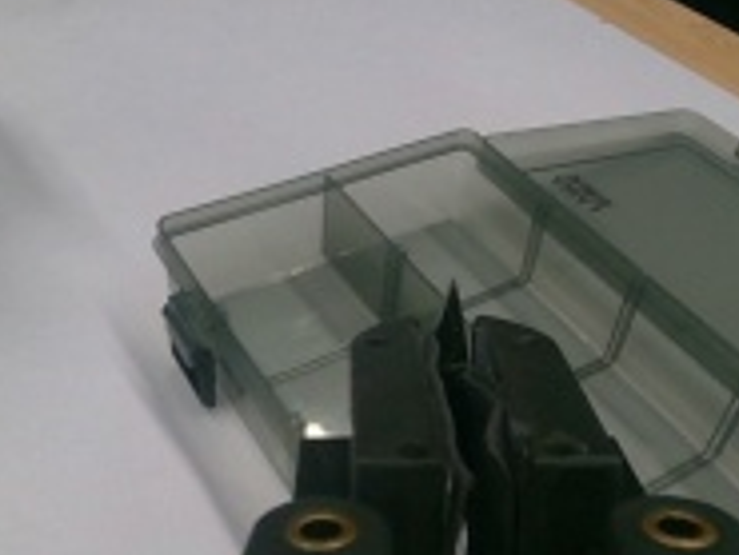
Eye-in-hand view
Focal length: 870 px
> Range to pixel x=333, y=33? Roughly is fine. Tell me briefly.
In camera coordinates, pixel x=333, y=33 has a depth of 486 millimeters.
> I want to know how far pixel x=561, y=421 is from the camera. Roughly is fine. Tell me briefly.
From where the picture was taken, pixel x=561, y=421 is about 84 millimeters away.
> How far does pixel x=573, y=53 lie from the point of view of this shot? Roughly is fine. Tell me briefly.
From the viewpoint of this photo, pixel x=573, y=53 is 486 millimeters away.
